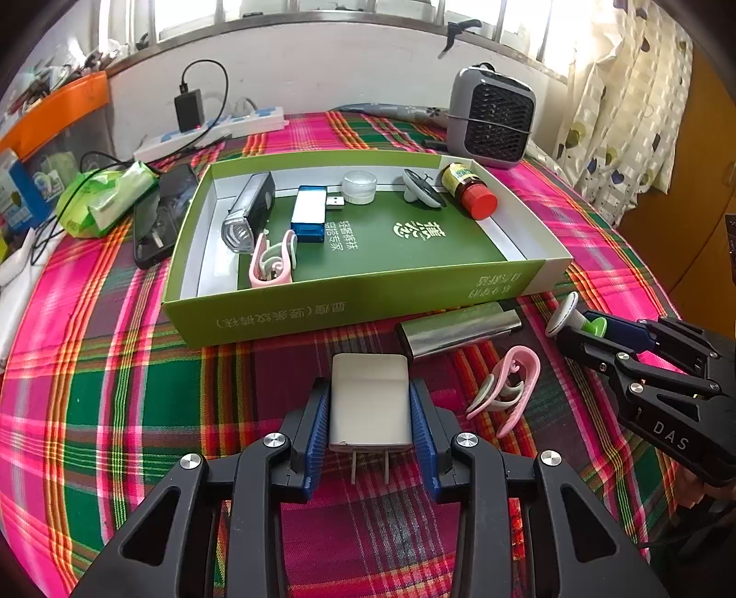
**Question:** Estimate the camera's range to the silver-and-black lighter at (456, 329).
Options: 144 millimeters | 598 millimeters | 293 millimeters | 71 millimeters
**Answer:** 144 millimeters

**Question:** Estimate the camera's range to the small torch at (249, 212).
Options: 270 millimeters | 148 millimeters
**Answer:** 148 millimeters

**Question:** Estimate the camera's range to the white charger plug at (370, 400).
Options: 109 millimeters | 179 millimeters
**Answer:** 109 millimeters

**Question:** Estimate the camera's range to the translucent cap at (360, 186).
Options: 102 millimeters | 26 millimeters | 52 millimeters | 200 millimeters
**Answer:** 200 millimeters

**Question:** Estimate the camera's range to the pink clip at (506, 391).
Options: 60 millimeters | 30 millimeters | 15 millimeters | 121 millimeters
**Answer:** 121 millimeters

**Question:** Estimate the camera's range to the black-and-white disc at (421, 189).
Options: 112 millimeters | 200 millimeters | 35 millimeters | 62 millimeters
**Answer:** 200 millimeters

